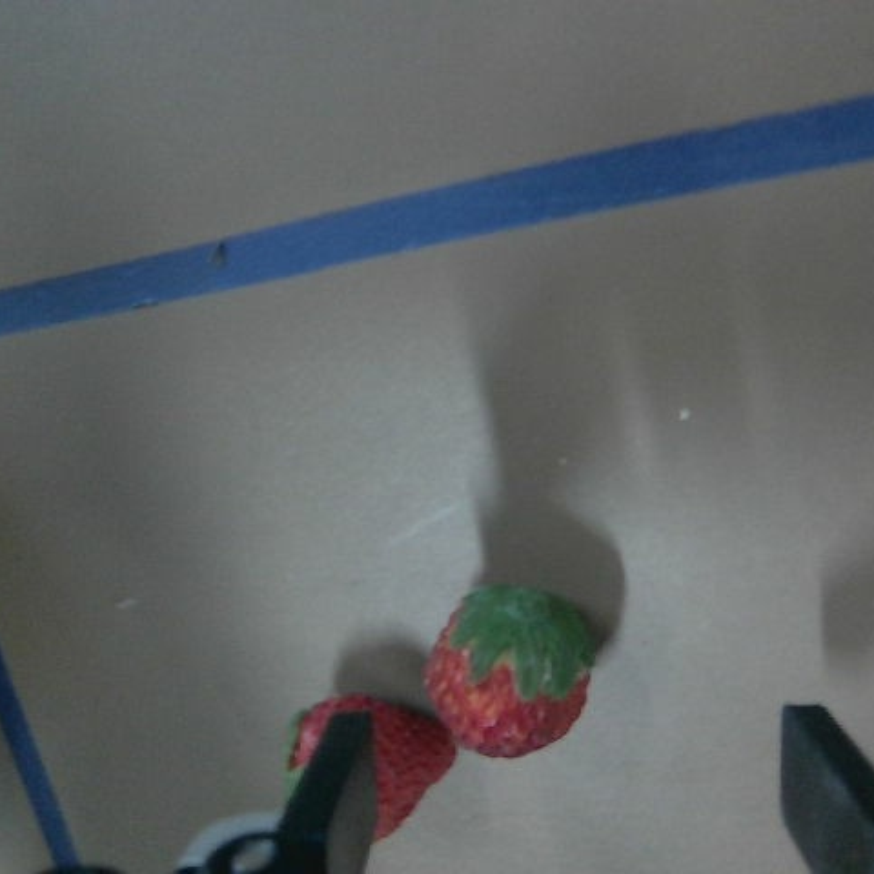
Input: What's the offset between my fingertips and the strawberry located at <510, 663>, per axis of my own frame?
Output: 1.2 centimeters left / 1.8 centimeters up / 0.6 centimeters back.
